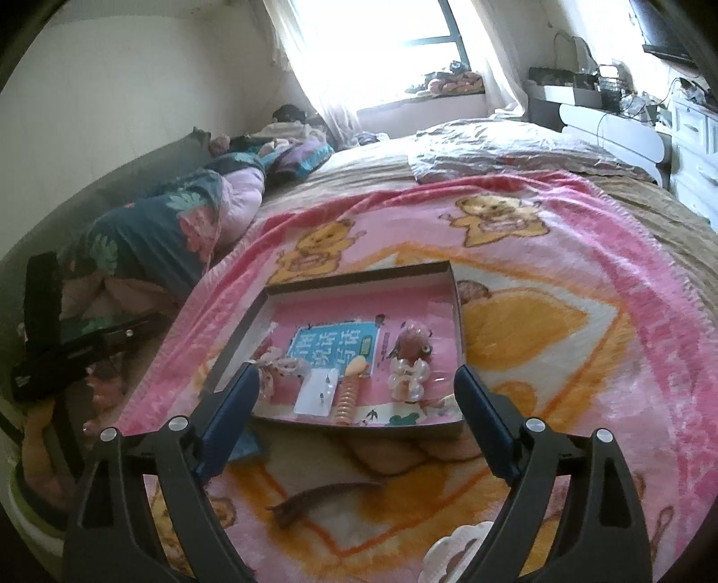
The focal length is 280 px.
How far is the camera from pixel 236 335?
373 millimetres

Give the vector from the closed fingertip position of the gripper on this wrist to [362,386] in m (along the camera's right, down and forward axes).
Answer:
(0.005, 0.062, 0.155)

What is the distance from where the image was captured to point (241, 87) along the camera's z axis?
211.1 centimetres

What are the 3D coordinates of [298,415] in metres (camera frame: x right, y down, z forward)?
(-0.061, 0.127, 0.266)

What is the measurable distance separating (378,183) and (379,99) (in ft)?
7.308

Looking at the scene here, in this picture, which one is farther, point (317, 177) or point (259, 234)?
point (317, 177)

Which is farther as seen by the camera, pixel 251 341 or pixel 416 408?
pixel 251 341

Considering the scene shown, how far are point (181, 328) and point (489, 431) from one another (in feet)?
1.964

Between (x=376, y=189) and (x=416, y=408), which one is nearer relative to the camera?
(x=416, y=408)

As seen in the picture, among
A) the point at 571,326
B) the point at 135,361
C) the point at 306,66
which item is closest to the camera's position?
the point at 571,326

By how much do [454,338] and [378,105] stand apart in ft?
8.968

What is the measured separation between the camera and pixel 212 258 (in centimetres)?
68.5

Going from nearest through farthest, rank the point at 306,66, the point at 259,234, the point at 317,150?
the point at 259,234
the point at 317,150
the point at 306,66

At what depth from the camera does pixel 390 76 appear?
7.142 ft

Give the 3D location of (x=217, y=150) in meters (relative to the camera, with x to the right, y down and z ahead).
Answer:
(-1.060, -1.109, 1.706)

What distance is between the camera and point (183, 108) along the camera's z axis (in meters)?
1.587

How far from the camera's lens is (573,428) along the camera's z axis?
16.6cm

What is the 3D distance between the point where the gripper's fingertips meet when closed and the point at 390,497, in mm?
147

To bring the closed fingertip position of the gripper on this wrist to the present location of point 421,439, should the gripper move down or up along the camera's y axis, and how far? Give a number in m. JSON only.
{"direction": "down", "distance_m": 0.091}

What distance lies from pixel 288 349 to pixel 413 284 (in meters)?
0.195

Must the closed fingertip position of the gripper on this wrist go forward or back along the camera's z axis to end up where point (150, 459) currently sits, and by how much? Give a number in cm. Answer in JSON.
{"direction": "back", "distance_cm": 7.4}

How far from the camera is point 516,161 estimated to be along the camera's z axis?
2.055 ft

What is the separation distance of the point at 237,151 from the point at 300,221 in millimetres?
1601

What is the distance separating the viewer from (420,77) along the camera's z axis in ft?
6.906

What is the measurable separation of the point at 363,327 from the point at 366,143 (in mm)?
2233

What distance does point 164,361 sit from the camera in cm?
44.1

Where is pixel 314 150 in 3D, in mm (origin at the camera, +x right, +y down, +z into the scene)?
(-231, -797, 1363)
